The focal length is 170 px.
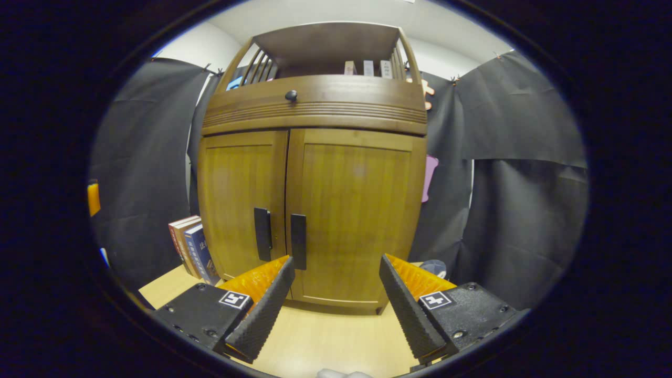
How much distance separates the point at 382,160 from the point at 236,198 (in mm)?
340

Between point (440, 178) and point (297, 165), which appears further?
point (440, 178)

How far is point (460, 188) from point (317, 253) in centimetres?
96.8

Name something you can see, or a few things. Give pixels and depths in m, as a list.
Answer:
- cabinet (315, 168): 0.323 m

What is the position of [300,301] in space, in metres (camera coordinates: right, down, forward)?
(-0.132, 0.438, 0.469)

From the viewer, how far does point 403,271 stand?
11.6 centimetres

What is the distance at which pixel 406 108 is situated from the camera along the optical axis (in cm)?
28.7

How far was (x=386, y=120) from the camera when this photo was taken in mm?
293

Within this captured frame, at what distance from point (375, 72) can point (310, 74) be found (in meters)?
0.364

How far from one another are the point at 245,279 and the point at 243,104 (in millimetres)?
411

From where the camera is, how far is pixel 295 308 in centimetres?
43.0

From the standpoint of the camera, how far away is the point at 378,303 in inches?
14.93

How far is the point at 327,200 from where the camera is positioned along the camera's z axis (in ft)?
1.088

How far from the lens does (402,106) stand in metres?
0.287

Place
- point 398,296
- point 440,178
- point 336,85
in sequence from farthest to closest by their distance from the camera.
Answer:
point 440,178 > point 336,85 > point 398,296

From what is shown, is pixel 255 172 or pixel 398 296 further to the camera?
pixel 255 172

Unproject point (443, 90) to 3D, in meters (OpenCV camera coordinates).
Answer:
(0.745, -0.822, 0.776)

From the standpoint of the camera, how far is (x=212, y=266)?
44.7 cm
